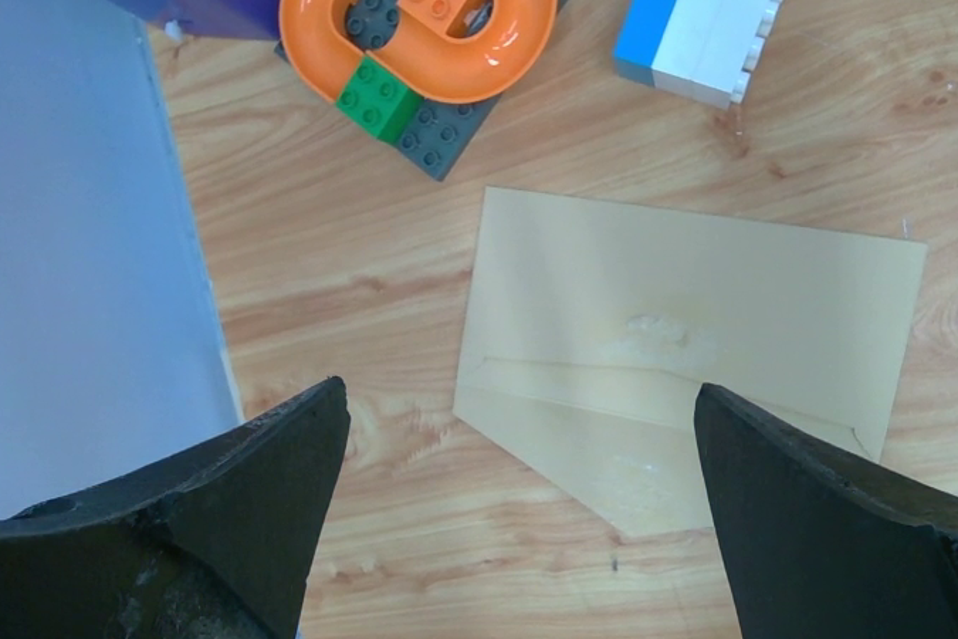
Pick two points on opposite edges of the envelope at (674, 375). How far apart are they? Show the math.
Physical size ≈ 22.0 cm
Endpoints: (461, 348), (892, 404)
Size in pixels = sqrt((892 - 461)^2 + (404 - 348)^2) = 435 px
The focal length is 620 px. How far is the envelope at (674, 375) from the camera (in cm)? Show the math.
Distance = focal length * physical size / size in pixels = 620 * 22.0 / 435 = 31.4 cm
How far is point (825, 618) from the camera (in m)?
0.086
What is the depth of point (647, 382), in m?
0.322
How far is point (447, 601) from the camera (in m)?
0.364
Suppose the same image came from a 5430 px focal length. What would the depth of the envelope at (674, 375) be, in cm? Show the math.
Distance = focal length * physical size / size in pixels = 5430 * 22.0 / 435 = 274.6 cm
